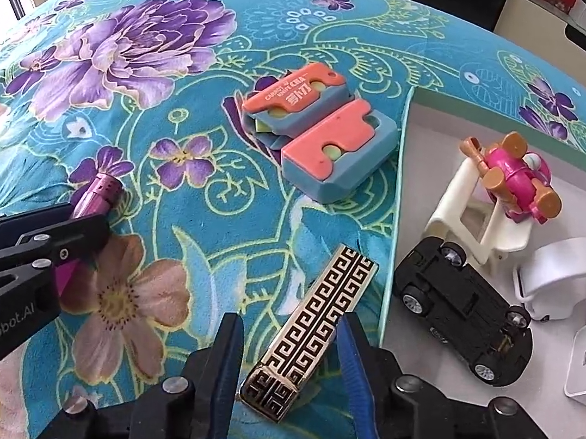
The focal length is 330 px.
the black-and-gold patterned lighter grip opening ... 19 mm.
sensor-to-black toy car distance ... 120 mm.
